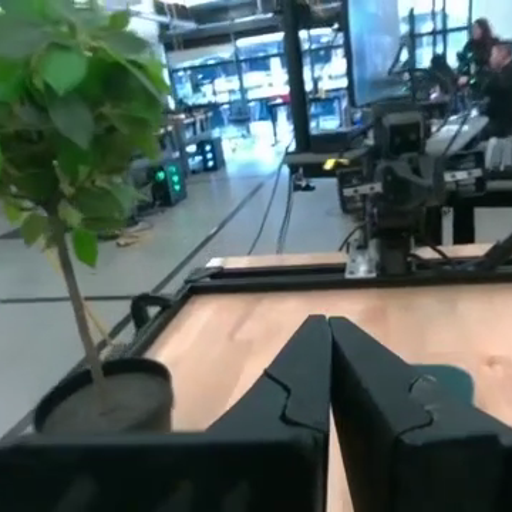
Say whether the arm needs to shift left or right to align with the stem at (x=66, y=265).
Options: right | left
left
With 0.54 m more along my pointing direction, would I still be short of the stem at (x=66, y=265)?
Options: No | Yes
No
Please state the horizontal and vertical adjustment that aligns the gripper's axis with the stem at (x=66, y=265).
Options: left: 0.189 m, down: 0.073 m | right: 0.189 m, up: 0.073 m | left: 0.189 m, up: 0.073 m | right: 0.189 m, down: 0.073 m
left: 0.189 m, down: 0.073 m
